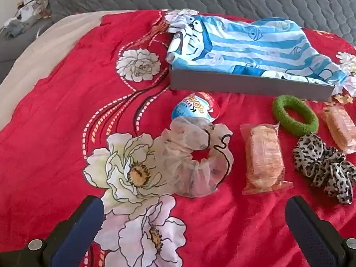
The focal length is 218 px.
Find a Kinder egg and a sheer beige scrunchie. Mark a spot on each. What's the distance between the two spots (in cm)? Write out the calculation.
Kinder egg: pixel (196, 108), depth ~ 28.3 cm
Sheer beige scrunchie: pixel (196, 161), depth ~ 23.1 cm
Difference across the image ~ 6.2 cm
Depth difference = 28.3 - 23.1 = 5.2 cm
Total distance = sqrt(difference across the image**2 + depth difference**2) = sqrt(6.2**2 + 5.2**2) = 8.1 cm
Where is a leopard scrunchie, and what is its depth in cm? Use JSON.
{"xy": [326, 168], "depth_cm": 22.2}
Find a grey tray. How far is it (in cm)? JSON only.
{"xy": [249, 85], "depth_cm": 34.2}
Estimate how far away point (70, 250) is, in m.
0.068
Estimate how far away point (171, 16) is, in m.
0.536
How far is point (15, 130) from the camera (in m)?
0.236
